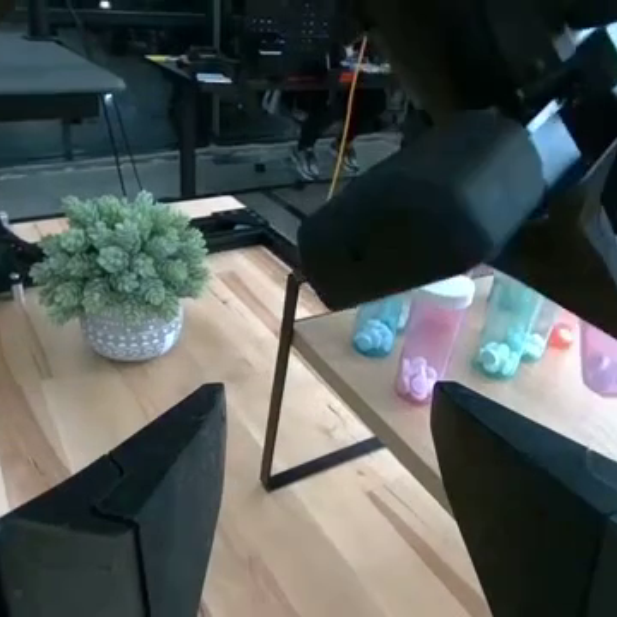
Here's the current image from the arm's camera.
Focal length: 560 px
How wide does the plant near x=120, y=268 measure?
14.4 cm
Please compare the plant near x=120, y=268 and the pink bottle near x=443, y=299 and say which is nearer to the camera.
the pink bottle
